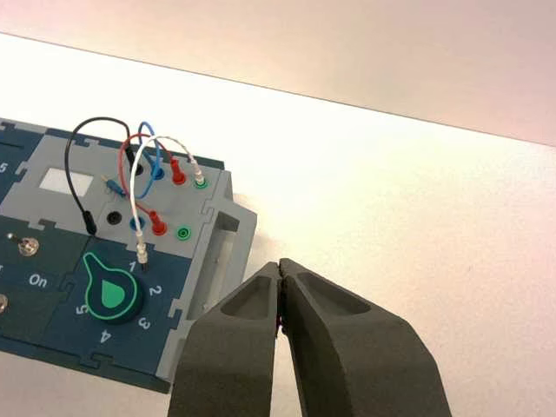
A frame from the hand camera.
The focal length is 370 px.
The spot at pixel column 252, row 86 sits 54.9cm from the camera.
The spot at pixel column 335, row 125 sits 52.2cm from the camera.
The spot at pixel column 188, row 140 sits 49.5cm from the camera.
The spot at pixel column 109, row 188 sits 35.4cm from the camera.
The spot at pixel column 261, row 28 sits 47.0cm from the camera.
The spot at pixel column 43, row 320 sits 29.1cm from the camera.
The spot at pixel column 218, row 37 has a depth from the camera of 49.5cm.
